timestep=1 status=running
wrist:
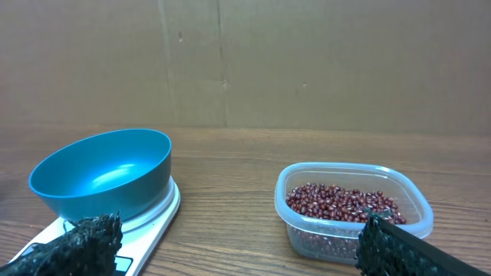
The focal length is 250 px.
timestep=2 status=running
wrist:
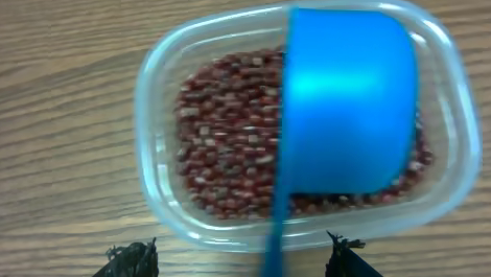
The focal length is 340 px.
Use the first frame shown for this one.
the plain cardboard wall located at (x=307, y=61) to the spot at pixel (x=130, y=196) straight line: 17.8 inches
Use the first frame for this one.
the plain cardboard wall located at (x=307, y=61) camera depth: 21.9 inches
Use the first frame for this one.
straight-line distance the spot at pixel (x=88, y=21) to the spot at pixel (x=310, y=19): 21.0 inches
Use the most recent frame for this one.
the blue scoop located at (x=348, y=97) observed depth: 4.9 inches
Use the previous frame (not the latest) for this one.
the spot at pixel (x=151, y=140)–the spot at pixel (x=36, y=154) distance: 15.0 inches
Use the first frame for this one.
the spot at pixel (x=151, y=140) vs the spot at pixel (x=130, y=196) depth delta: 4.2 inches
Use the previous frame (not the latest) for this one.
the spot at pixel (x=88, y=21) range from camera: 24.0 inches
